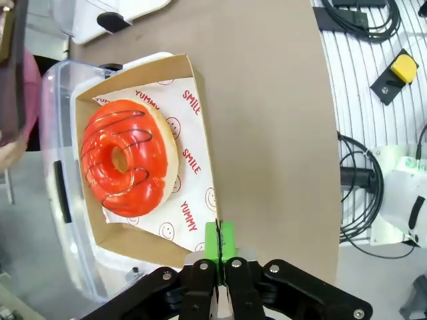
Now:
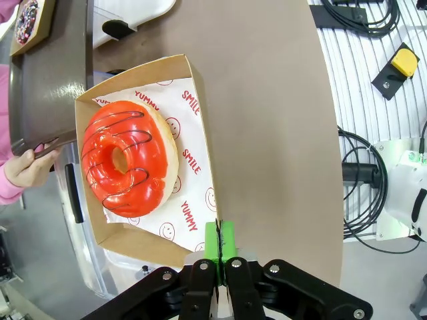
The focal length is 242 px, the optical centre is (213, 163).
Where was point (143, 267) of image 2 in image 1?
[134, 269]
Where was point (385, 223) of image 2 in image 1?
[379, 228]
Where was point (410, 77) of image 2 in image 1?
[409, 83]
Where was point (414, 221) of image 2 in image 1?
[411, 228]
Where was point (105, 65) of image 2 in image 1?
[99, 58]
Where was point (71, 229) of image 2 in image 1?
[60, 229]
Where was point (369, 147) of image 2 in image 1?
[366, 151]
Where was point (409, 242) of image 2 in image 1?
[403, 247]
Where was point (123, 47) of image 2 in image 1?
[118, 41]
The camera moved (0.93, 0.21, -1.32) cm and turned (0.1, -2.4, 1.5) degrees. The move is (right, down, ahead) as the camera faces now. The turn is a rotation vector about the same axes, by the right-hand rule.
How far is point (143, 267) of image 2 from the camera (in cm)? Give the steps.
Match in image 1: (134, 269)
Lens distortion: too large to triangulate
Depth ≈ 47.2 cm
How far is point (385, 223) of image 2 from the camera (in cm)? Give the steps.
Match in image 1: (379, 228)
Lens distortion: too large to triangulate
Depth ≈ 45.8 cm
